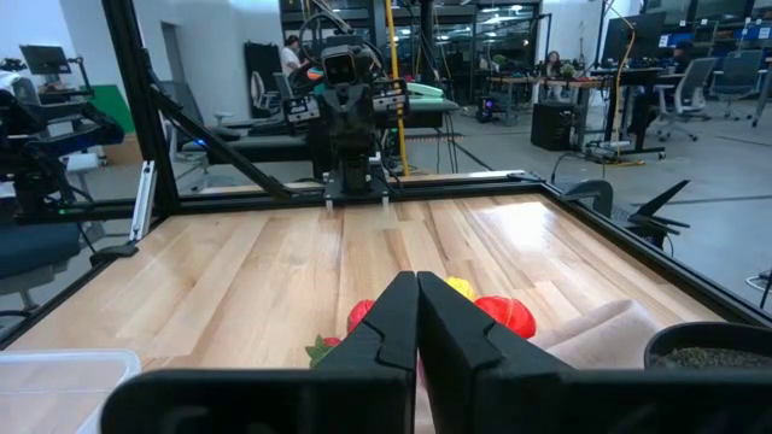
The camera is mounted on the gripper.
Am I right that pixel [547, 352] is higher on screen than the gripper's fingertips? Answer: No.
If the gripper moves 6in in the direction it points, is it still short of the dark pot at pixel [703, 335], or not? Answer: No.
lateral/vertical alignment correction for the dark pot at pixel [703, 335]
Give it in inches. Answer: Right: 7.4in, then down: 3.8in.
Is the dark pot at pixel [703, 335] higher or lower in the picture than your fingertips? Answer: Lower.
